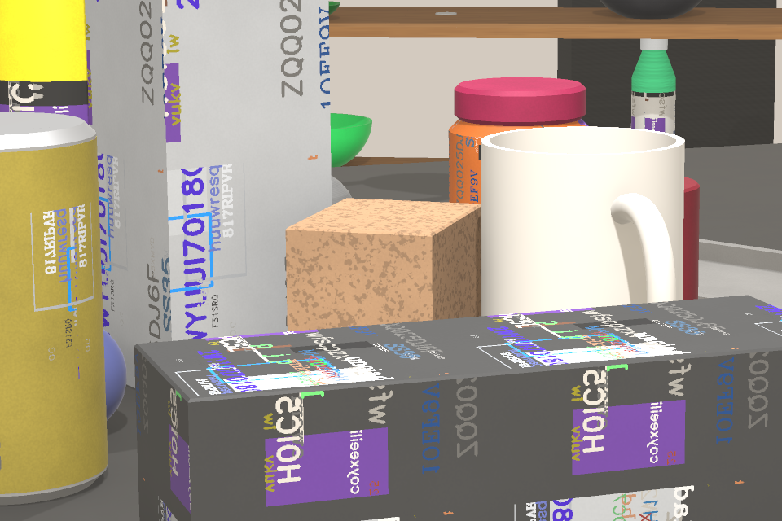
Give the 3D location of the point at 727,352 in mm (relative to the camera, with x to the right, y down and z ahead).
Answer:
(95, 26, 657)

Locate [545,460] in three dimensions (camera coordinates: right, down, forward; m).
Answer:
(0.043, 0.056, 0.645)

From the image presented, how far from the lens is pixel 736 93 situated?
3.59 meters

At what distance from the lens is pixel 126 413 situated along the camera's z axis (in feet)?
2.86

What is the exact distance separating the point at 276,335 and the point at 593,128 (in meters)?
0.24

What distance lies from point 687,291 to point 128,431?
9.24 inches

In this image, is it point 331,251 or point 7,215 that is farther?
point 331,251

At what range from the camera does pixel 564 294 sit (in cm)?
82.0

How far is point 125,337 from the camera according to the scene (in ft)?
2.98

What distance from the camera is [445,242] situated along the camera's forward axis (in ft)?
2.78

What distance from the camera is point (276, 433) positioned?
0.62 m

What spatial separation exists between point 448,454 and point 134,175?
0.29 meters

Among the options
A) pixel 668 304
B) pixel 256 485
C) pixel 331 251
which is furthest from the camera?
pixel 331 251

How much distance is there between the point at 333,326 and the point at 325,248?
29mm

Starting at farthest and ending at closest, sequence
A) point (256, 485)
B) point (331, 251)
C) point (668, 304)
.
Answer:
1. point (331, 251)
2. point (668, 304)
3. point (256, 485)

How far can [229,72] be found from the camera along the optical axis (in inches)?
34.26

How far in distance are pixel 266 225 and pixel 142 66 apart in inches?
3.05

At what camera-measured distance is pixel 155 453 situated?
2.149ft

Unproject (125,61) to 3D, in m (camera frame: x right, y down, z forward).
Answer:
(-0.101, -0.076, 0.881)

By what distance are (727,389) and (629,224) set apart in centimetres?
16.7

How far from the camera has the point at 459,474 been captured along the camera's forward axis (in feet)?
2.09

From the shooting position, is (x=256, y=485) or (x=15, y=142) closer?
(x=256, y=485)

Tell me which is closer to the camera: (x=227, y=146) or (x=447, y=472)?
(x=447, y=472)
